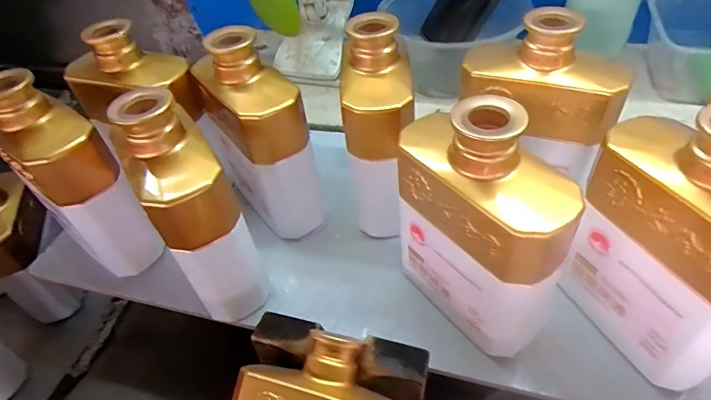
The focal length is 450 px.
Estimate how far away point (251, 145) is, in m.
0.343
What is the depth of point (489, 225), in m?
0.254
